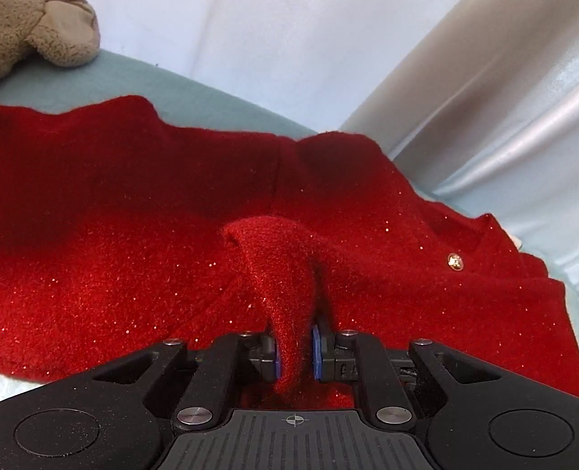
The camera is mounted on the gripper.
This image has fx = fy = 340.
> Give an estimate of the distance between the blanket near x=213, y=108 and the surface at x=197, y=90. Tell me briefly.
That's roughly 2.9 centimetres.
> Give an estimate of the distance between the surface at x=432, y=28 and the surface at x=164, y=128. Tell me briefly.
That's roughly 23.4 centimetres.
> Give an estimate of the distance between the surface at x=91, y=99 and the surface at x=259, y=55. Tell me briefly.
That's roughly 16.0 centimetres.
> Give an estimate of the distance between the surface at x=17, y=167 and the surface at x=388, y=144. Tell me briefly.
That's roughly 34.7 centimetres.
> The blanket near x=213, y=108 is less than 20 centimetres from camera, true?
no
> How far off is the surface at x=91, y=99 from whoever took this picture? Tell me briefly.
Depth: 23.0 centimetres.
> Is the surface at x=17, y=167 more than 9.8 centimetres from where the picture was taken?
yes
